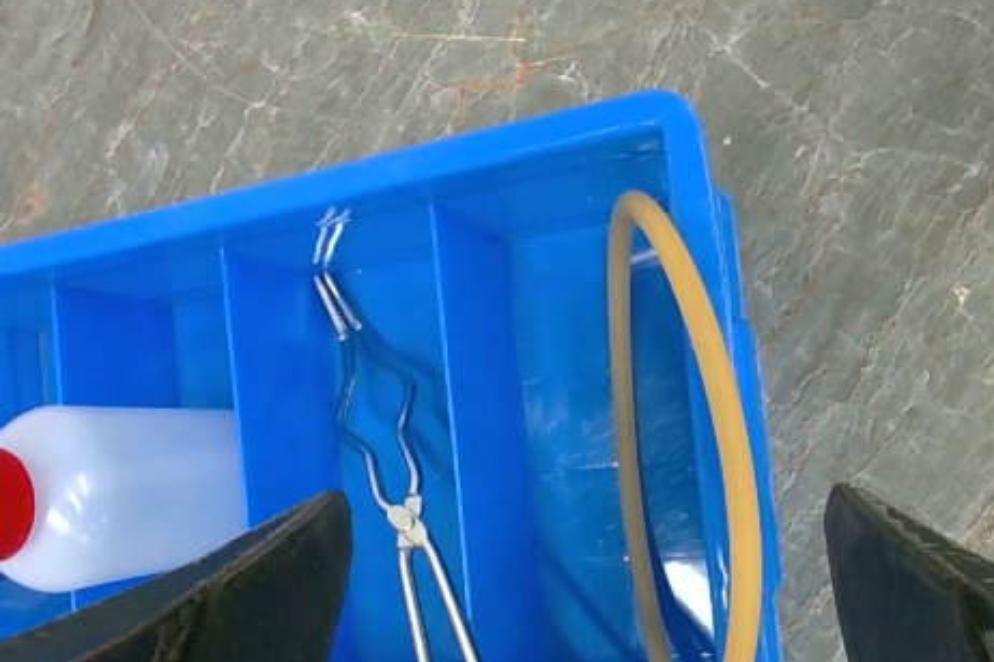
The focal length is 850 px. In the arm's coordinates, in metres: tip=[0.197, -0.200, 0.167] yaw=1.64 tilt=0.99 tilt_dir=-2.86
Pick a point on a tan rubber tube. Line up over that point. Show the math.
Tan rubber tube: pixel (635, 209)
Spot straight below the gripper: (733, 488)
Gap right in the image ≈ -0.012 m
Gap up in the image ≈ 0.077 m
Image right, in the arm's axes = (cos(yaw), sin(yaw)) = (cos(1.64), sin(1.64)) = (-0.069, 0.998)
Image up, in the arm's axes = (-sin(yaw), cos(yaw)) = (-0.998, -0.069)
Move = gap right * image right + gap up * image up = -0.012 * (-0.069, 0.998) + 0.077 * (-0.998, -0.069) = (-0.076, -0.017) m
Goal = tip + move = (0.197, -0.200) + (-0.076, -0.017) = (0.121, -0.217) m
Length of the move = sqrt((-0.076)^2 + (-0.017)^2) = 0.078 m
Lined up before the move (within 0.02 m)? 0.078 >= 0.02, so no
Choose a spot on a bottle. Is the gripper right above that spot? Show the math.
Bottle: pixel (84, 497)
Spot straight below the gripper: (733, 488)
Gap right in the image ≈ -0.177 m
Gap up in the image ≈ 0.000 m
Image right, in the arm's axes = (cos(yaw), sin(yaw)) = (cos(1.64), sin(1.64)) = (-0.069, 0.998)
Image up, in the arm's axes = (-sin(yaw), cos(yaw)) = (-0.998, -0.069)
Move = gap right * image right + gap up * image up = -0.177 * (-0.069, 0.998) + 0.000 * (-0.998, -0.069) = (0.012, -0.177) m
Goal = tip + move = (0.197, -0.200) + (0.012, -0.177) = (0.209, -0.377) m
Length of the move = sqrt(0.012^2 + (-0.177)^2) = 0.177 m
Lined up (within 0.02 m)? 0.177 >= 0.02, so no
